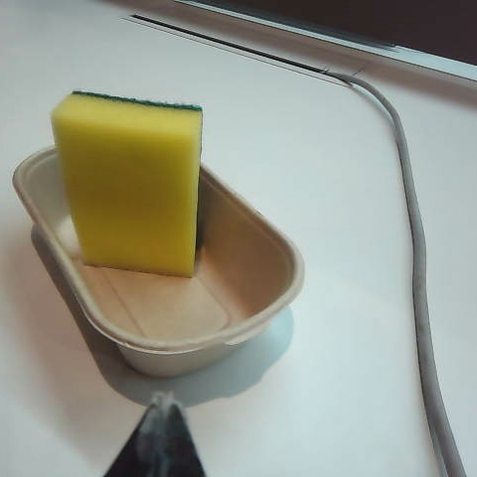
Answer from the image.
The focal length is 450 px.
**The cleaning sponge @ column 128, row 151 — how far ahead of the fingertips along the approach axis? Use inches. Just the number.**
5.6

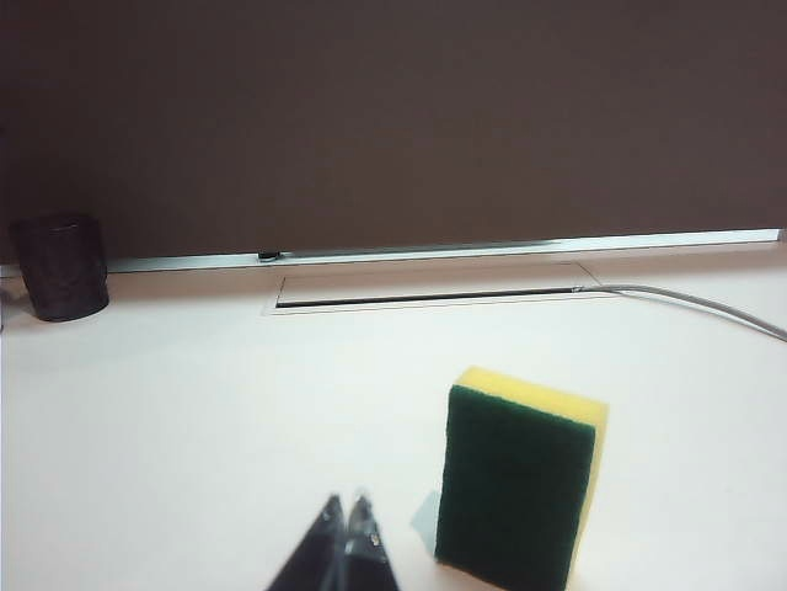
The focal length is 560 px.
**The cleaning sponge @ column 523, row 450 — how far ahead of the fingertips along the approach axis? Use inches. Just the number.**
5.2

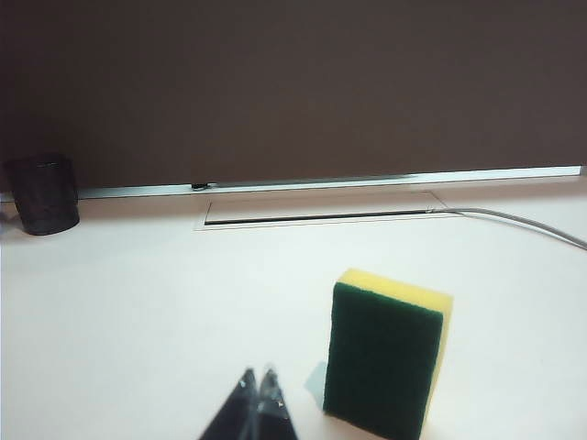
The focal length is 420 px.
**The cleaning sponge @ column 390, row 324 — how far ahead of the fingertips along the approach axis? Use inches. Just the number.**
5.3

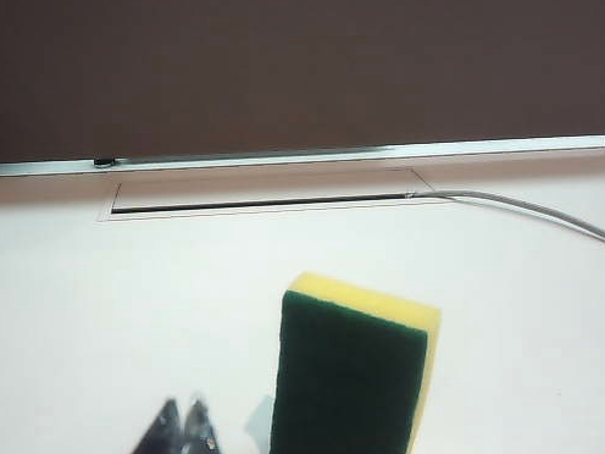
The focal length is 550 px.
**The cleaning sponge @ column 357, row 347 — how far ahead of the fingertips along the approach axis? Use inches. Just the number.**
5.3

